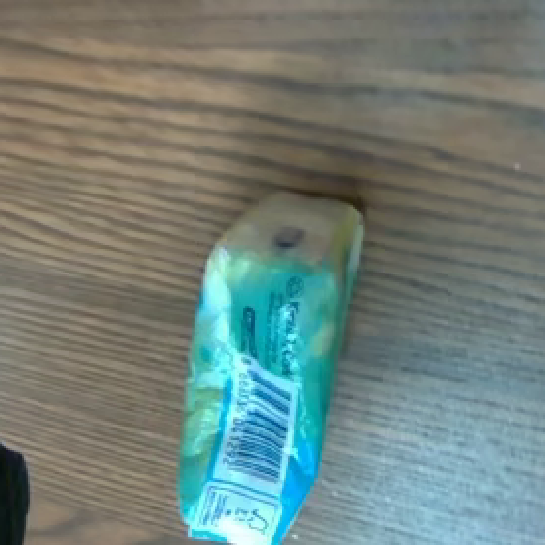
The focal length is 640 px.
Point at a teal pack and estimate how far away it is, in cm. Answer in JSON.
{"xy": [279, 275], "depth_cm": 12.9}
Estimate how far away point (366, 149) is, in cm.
16.7
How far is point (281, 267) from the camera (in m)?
0.130
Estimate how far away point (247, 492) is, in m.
0.141
